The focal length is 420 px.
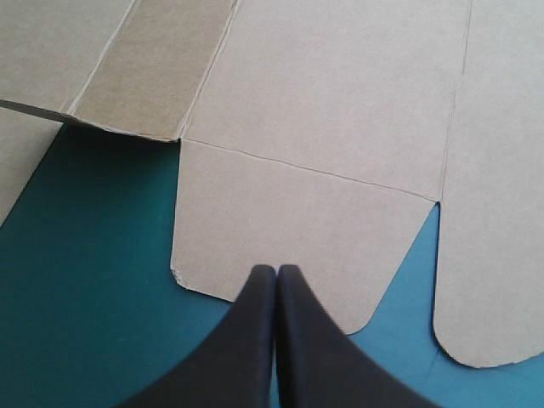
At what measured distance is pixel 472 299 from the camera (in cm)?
24.0

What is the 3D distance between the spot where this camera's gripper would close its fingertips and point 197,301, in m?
0.146

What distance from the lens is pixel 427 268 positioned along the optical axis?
25.1 centimetres

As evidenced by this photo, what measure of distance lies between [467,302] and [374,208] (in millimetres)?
74

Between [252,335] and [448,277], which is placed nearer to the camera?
[252,335]

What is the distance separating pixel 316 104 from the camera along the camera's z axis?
30.5 centimetres

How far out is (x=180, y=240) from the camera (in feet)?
0.881

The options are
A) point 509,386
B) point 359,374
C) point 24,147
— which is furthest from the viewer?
point 24,147

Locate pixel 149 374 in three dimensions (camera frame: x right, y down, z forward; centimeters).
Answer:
(-6.9, 10.8, 24.1)

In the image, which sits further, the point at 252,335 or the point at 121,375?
the point at 121,375

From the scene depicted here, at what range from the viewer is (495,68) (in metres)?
0.307

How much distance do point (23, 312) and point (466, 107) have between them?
320 mm

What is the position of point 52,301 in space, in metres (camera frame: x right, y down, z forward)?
(-0.136, 0.073, 0.264)

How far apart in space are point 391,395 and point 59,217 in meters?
0.280

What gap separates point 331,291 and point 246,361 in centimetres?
18.2

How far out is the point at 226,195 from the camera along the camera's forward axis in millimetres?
279

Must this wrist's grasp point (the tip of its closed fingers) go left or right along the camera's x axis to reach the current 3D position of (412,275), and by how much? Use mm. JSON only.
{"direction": "right", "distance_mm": 82}

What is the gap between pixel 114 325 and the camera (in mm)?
254

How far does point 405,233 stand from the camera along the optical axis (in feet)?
0.850

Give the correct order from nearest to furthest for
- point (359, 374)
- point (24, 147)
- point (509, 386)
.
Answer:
point (359, 374), point (509, 386), point (24, 147)

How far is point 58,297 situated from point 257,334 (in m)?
0.228

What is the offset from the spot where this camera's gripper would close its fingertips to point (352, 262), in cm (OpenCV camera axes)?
(4.7, 1.5, 13.1)

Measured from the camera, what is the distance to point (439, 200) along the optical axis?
26.6 cm

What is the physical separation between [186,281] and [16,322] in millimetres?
108

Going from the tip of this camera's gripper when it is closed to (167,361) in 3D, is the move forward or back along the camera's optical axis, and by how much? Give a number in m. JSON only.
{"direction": "forward", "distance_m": 0.121}

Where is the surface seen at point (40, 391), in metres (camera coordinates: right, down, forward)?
(-0.132, 0.119, 0.242)
